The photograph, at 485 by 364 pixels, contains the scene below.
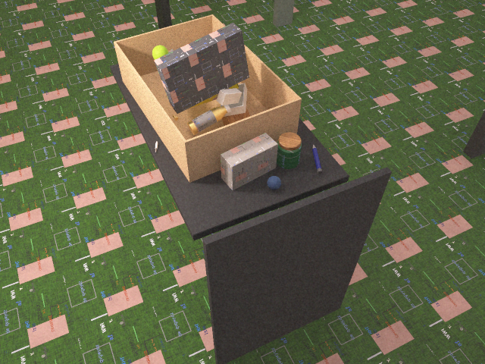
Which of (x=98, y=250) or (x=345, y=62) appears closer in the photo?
(x=98, y=250)

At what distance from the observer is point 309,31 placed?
3273 millimetres

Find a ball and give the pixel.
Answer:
[273,183]

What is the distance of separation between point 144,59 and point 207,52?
0.473 meters

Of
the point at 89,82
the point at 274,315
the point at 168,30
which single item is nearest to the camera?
the point at 274,315

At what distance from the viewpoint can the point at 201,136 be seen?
1.271 m

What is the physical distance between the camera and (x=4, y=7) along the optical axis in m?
3.472

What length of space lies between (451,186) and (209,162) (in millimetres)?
1489

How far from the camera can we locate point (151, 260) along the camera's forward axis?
6.503 feet

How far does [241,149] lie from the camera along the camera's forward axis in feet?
4.352

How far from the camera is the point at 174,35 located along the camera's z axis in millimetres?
1696

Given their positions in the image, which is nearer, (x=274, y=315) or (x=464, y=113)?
(x=274, y=315)

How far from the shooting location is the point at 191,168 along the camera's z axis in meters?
1.341

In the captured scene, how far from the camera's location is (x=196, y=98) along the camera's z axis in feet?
4.661

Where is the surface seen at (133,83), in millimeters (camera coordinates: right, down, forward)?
(-381, -344, 1560)

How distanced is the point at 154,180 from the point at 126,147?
11.93 inches

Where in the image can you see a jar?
[289, 150]

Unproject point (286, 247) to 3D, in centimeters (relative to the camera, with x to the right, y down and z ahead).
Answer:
(12.4, 18.4, 124.9)

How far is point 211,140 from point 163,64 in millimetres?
258
